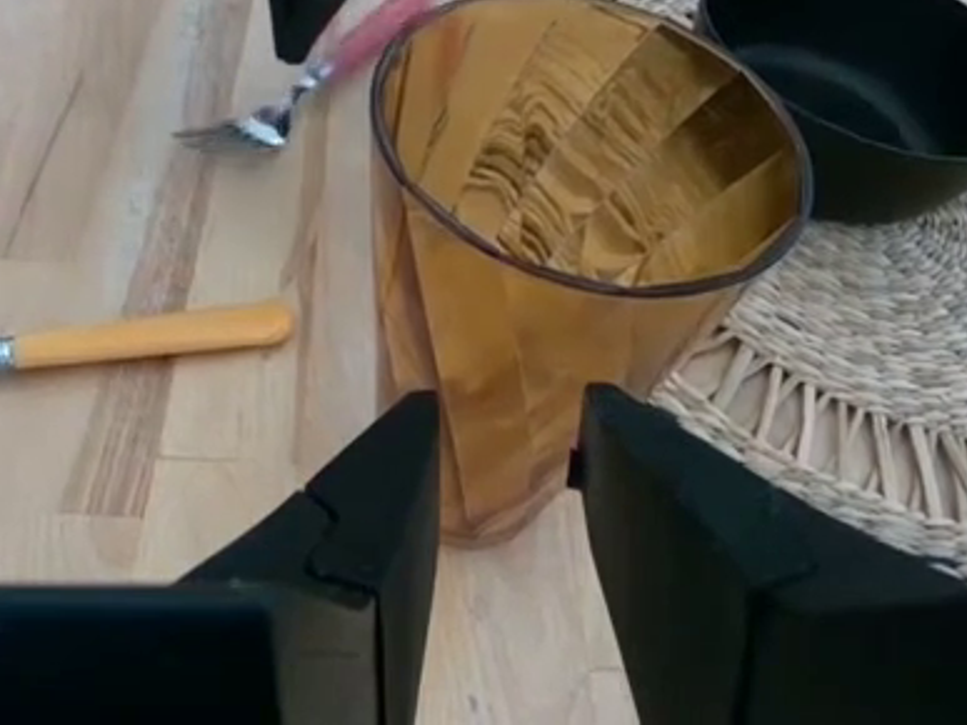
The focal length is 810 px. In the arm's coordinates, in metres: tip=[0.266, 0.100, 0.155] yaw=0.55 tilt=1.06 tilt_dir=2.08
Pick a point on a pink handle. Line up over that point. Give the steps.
Pink handle: at (371, 26)
Going straight down, the gripper lands at: (420, 699)
Offset right in the picture ≈ -0.031 m
Offset up in the picture ≈ 0.325 m
Picture right, in the arm's axes = (cos(yaw), sin(yaw)) = (cos(0.55), sin(0.55)) = (0.853, 0.523)
Picture up, in the arm's axes = (-sin(yaw), cos(yaw)) = (-0.523, 0.853)
Move = offset right · picture right + offset up · picture up = -0.031 · (0.853, 0.523) + 0.325 · (-0.523, 0.853) = (-0.196, 0.261) m
Target = tip + move = (0.266, 0.100) + (-0.196, 0.261) = (0.070, 0.361) m
Length of the move = √((-0.196)² + 0.261²) = 0.326 m
Lined up to begin with (within 0.02 m)? 0.326 ≥ 0.02, so no
